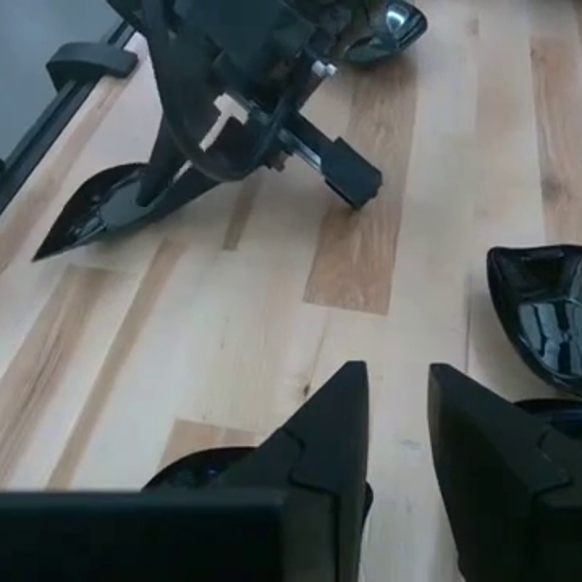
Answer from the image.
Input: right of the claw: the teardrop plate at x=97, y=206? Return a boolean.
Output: False
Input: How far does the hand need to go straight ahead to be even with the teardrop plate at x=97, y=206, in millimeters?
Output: 199 millimeters
